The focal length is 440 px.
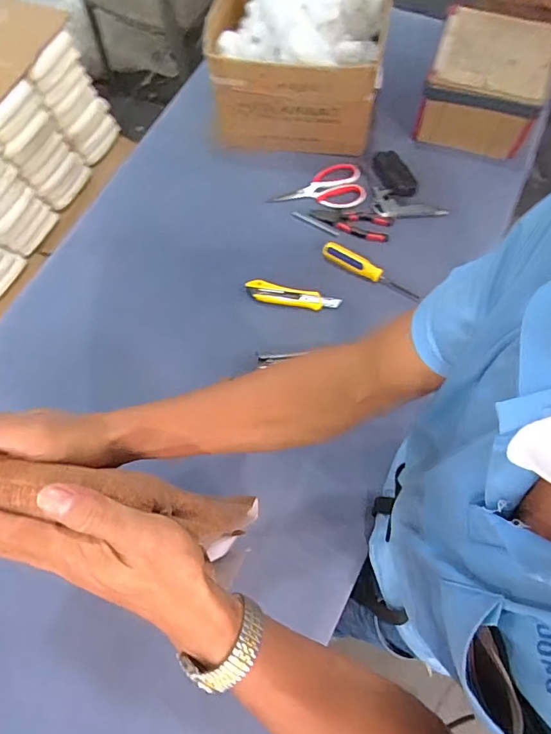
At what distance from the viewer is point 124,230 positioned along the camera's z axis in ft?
2.55

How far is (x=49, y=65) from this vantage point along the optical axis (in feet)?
4.51

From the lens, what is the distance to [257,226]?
0.84 metres

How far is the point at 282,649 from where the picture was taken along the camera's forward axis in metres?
0.30

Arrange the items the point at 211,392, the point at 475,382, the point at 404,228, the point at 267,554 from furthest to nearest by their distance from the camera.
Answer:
the point at 404,228, the point at 267,554, the point at 211,392, the point at 475,382

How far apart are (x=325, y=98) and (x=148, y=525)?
760 millimetres

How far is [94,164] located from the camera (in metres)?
1.72

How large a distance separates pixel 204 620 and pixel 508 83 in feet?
3.06

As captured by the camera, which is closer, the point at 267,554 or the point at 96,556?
the point at 96,556

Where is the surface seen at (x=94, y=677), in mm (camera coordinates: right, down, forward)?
(-278, 478, 674)

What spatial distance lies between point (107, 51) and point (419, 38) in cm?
154.9

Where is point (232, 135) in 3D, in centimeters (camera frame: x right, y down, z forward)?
(-8.6, -46.0, 86.8)

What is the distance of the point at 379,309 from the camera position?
30.66 inches

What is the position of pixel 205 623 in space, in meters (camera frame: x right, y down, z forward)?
(-0.044, 0.160, 0.273)

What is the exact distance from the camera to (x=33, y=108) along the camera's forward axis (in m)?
1.41

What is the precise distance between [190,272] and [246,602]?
1.964 feet

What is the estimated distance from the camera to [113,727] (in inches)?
25.59

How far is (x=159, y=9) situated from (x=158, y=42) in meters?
0.24

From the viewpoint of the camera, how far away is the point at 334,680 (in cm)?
30.2

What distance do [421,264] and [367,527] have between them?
1.519 ft

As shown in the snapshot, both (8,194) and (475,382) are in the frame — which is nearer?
(475,382)

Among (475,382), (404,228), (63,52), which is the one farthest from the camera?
(63,52)

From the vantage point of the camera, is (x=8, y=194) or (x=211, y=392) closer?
(x=211, y=392)
